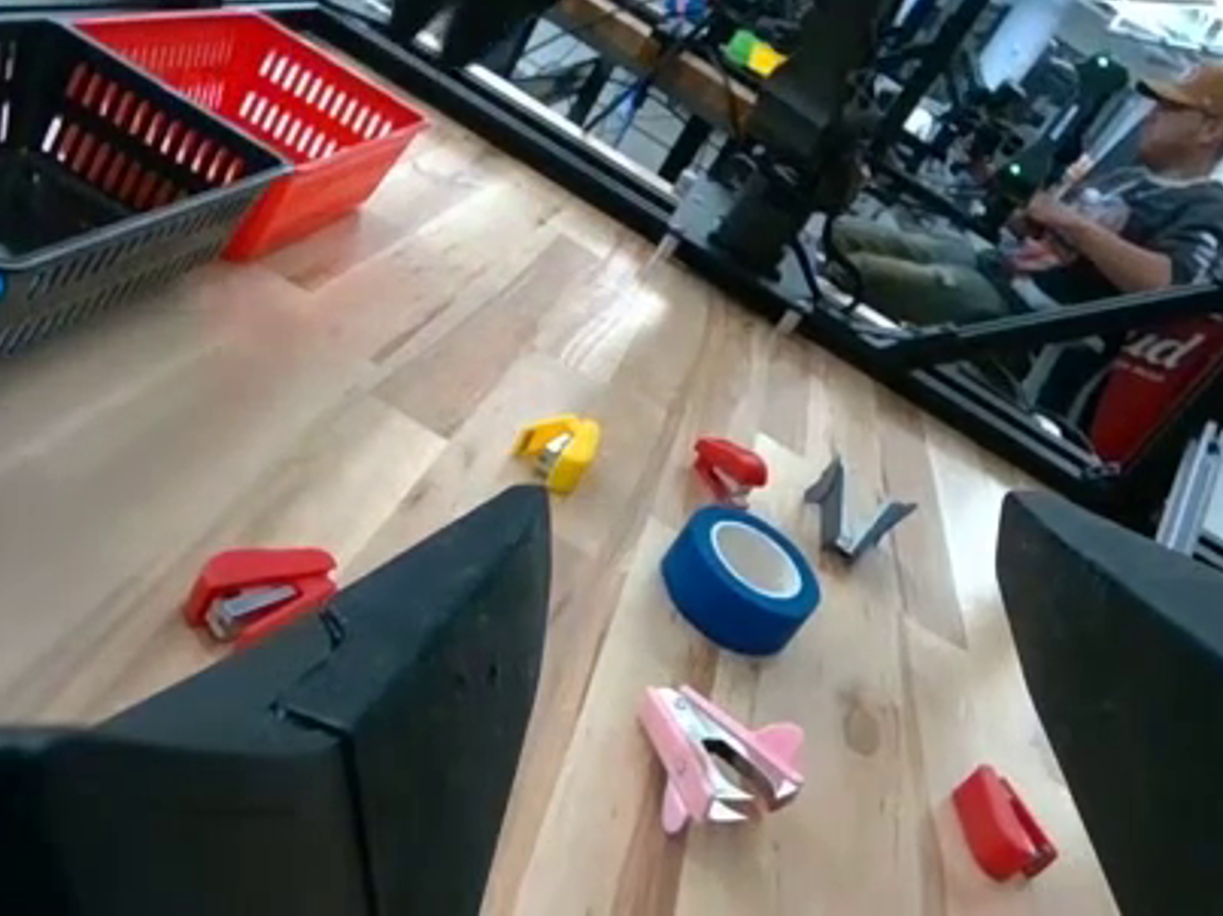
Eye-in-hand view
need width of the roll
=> 5.9 centimeters
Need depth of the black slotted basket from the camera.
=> 38.9 centimeters
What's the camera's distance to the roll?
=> 38.8 centimeters
